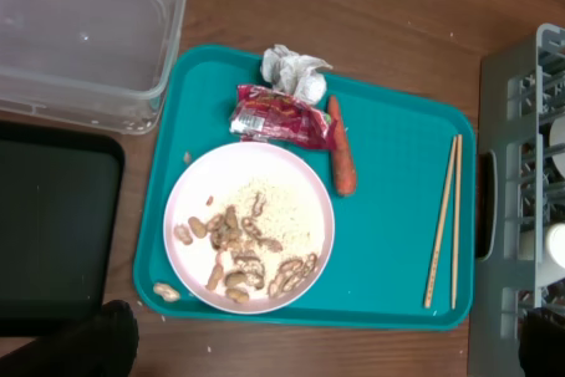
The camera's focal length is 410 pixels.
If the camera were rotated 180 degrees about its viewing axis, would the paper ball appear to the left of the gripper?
no
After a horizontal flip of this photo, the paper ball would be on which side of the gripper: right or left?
right
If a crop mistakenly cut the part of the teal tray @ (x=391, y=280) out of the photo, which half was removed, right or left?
right
